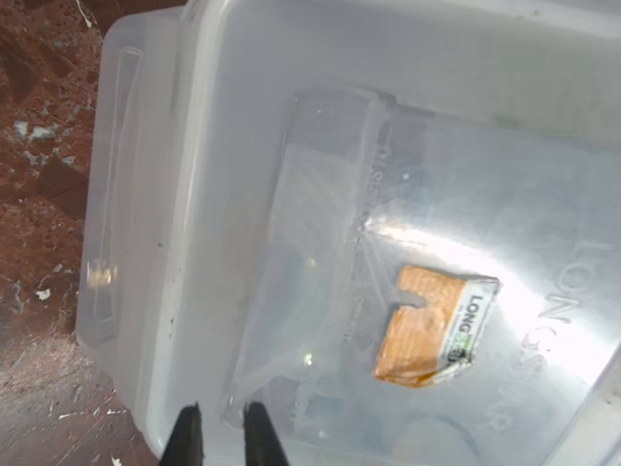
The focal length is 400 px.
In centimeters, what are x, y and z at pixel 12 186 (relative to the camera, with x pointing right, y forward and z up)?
(-13.0, 15.2, 1.9)

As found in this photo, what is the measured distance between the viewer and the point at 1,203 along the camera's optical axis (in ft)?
0.49

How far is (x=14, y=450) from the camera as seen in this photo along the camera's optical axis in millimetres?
171

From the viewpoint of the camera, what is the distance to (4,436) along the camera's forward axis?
16.6cm

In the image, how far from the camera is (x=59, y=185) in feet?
0.56

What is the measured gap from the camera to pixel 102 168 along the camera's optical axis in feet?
0.62

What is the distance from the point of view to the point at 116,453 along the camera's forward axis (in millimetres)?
225

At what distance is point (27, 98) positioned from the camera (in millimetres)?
151

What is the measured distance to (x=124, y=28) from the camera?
186mm

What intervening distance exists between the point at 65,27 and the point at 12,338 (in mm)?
137

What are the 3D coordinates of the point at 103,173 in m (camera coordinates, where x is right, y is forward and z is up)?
(-0.108, 0.190, 0.029)

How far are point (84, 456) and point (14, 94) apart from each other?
0.589 ft

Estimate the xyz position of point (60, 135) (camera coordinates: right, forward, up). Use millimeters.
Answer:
(-118, 167, 43)

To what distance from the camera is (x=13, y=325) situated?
0.529ft

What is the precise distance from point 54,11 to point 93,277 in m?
0.12

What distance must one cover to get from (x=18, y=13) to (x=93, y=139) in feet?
0.20
